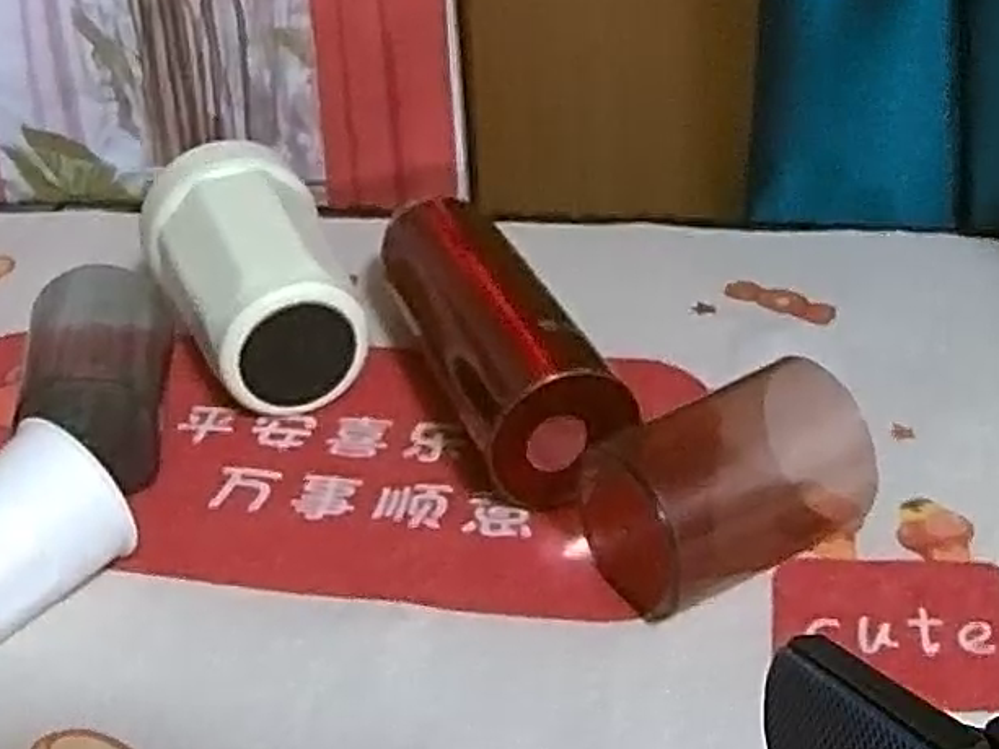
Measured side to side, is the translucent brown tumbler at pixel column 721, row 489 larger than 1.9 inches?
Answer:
Yes.
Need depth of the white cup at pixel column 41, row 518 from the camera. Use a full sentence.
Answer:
The white cup at pixel column 41, row 518 lies at roughly 16.8 inches from the camera.
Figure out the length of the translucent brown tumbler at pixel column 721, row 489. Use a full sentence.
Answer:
In the real world, the longest dimension of the translucent brown tumbler at pixel column 721, row 489 is about 4.3 inches.
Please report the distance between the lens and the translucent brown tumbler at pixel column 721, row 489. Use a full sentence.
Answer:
The depth of the translucent brown tumbler at pixel column 721, row 489 is 15.6 inches.
